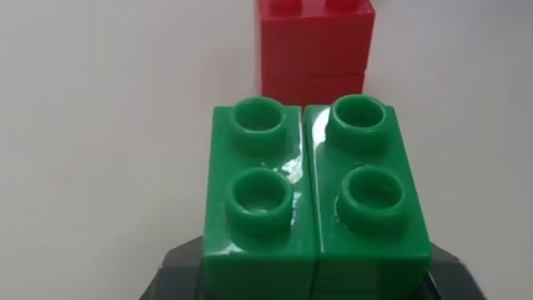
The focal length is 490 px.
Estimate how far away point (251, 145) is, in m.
0.08
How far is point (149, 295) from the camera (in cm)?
7.1
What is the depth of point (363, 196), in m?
0.07
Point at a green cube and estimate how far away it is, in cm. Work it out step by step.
Pixel: (260, 236)
Edges: (206, 213), (312, 205)
Span in the image = √((312 − 206)² + (213 − 205)²) = 106 px
True span ≈ 1.6 cm
Depth = focal length × true span ÷ span in the image = 490 × 1.6 ÷ 106 = 7.4 cm
